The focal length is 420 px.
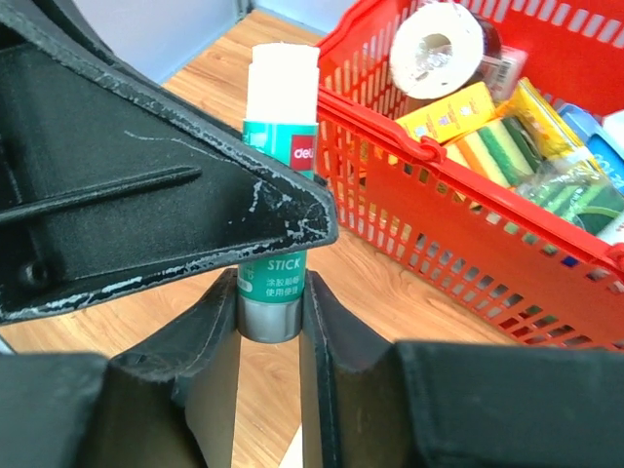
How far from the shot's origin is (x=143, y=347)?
7.8 centimetres

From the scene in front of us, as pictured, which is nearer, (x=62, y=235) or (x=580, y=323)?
(x=62, y=235)

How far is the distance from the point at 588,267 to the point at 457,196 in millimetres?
107

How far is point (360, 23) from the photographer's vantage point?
1.388ft

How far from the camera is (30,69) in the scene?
0.086m

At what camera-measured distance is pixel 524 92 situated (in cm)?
37.9

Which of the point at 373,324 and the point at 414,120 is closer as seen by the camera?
the point at 414,120

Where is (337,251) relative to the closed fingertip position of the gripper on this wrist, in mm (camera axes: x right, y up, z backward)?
(54, -5, -411)

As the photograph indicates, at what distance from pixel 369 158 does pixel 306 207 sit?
1.036 feet

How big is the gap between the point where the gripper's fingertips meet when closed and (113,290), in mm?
58

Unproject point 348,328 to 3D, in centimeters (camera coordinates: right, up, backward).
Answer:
(0.8, -2.0, -9.2)

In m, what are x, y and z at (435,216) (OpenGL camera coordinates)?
(0.115, 0.016, -0.410)

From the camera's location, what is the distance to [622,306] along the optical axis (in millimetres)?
337

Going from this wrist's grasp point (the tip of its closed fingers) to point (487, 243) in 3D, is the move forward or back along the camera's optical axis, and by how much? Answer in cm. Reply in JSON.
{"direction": "forward", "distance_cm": 23.7}

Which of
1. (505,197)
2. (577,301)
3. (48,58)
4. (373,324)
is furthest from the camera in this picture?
(373,324)

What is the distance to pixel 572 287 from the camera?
358 mm

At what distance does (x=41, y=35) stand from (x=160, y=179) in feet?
0.120

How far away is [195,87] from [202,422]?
2.376 ft

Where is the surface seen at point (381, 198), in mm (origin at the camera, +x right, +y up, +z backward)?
(71, 37, -446)

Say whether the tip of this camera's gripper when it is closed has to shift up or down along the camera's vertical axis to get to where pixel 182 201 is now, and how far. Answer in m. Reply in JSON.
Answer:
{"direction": "up", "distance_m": 0.025}

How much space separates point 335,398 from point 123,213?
2.61 inches

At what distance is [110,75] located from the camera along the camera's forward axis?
0.084 meters

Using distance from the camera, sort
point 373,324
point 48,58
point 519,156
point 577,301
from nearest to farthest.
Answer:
point 48,58
point 577,301
point 519,156
point 373,324

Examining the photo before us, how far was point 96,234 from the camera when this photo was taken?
0.319 ft

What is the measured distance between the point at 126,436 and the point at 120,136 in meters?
0.070

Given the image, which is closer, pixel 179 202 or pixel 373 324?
pixel 179 202

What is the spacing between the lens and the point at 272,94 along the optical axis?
0.325 ft
